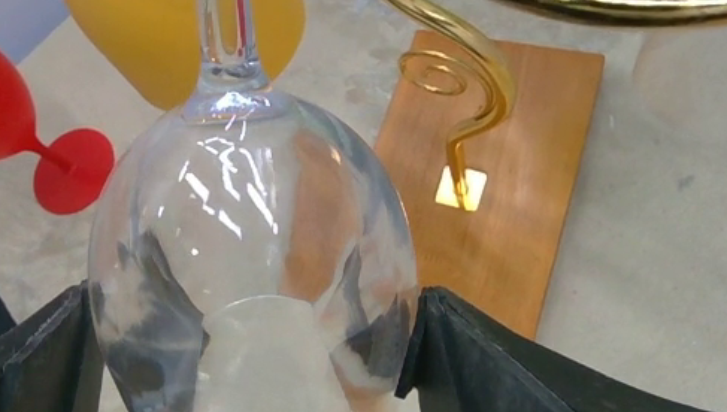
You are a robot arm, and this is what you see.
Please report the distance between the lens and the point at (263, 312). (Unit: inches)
Approximately 4.3 in.

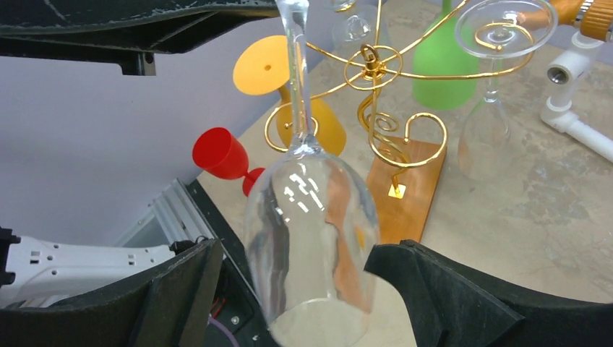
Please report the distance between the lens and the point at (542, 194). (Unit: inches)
Approximately 19.4 in.

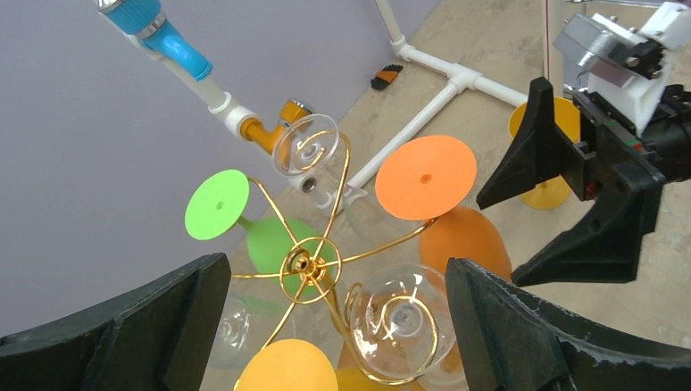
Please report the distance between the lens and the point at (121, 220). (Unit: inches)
Approximately 24.6 in.

